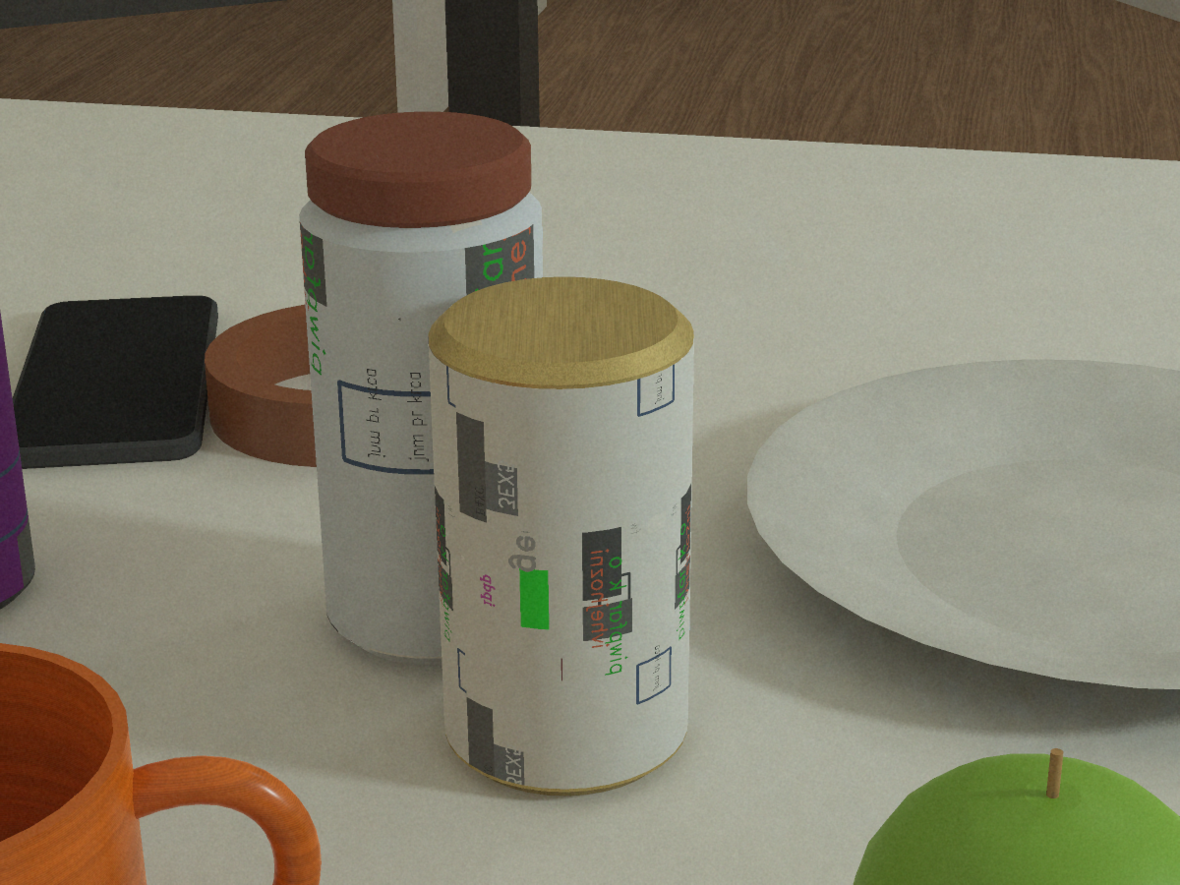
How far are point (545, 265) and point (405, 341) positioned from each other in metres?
0.357

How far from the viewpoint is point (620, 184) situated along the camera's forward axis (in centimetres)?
100.3

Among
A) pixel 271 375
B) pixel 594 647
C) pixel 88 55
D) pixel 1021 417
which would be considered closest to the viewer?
pixel 594 647

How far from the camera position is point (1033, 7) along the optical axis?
3923 mm

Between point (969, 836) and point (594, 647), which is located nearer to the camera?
point (969, 836)

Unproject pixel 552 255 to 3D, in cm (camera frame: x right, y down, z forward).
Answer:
(-1.7, -8.3, 91.2)

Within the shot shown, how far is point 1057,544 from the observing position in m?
0.653

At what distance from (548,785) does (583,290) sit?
0.127m

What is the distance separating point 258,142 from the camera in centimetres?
107.1

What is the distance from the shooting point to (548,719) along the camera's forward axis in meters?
0.522

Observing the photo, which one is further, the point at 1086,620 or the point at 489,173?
the point at 1086,620

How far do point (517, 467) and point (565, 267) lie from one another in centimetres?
41.1

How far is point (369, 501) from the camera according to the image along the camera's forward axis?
57.1 centimetres

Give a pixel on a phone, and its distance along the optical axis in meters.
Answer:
[115,382], 0.765 meters

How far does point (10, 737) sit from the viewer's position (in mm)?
457

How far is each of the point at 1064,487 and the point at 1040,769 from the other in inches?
11.11

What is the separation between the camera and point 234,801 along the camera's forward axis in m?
0.425

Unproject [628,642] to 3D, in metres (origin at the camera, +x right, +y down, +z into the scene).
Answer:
(0.010, 0.050, 0.517)
